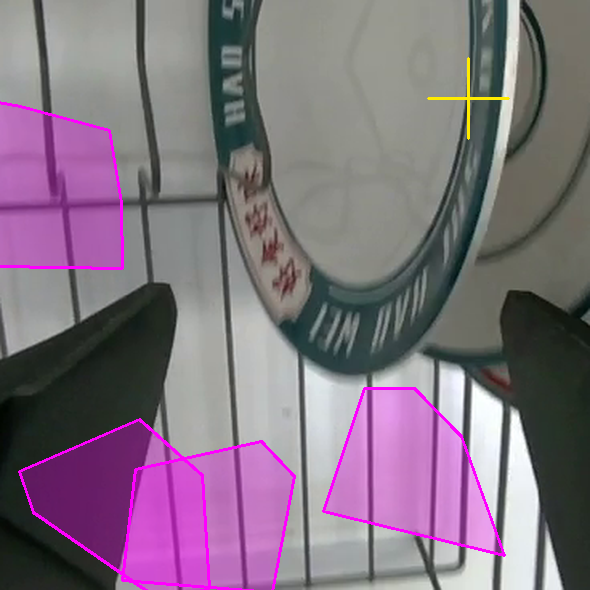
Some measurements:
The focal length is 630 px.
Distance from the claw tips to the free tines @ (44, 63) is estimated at 0.18 m.
